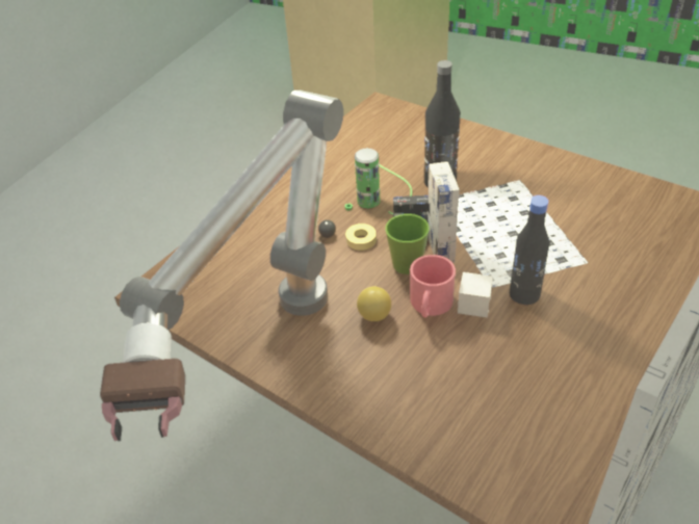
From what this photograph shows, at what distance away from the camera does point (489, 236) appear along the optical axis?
155.1 cm

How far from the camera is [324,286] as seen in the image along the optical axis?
4.653ft

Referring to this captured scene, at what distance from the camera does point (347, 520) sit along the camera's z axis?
80.06 inches

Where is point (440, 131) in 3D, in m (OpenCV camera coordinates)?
(0.196, -0.282, 1.565)

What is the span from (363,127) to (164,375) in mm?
1007

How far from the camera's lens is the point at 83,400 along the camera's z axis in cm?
238.4

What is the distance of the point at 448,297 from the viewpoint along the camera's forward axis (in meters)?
1.377

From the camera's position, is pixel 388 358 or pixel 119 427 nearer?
pixel 119 427

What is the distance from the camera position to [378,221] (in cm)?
160.7

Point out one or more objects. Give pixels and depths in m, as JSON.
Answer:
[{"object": "mug", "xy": [430, 294], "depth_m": 1.356}, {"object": "ball", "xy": [327, 229], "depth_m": 1.549}, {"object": "box", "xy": [442, 210], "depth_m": 1.397}, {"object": "bottle", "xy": [531, 255], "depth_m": 1.314}]

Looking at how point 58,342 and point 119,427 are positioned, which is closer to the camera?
point 119,427

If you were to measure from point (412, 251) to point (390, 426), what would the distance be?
0.369 m

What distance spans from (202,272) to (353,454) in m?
0.932

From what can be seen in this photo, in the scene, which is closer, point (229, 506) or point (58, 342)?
point (229, 506)

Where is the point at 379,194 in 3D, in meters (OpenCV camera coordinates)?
(0.067, -0.152, 1.630)

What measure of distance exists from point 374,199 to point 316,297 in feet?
1.093

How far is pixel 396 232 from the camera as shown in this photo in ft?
4.860

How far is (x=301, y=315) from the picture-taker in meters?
1.406
